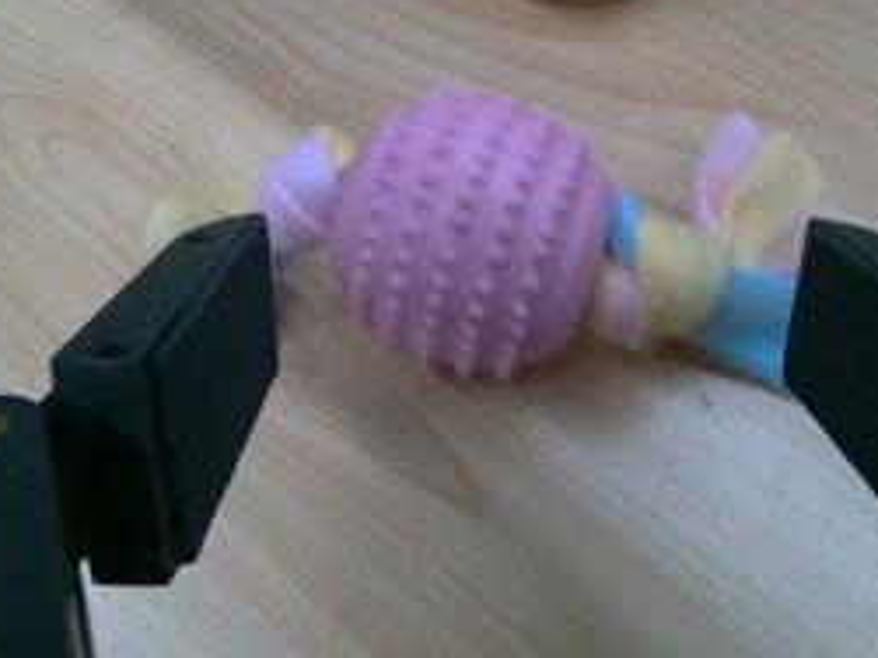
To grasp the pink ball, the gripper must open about 5 cm.
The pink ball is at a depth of 13 cm.
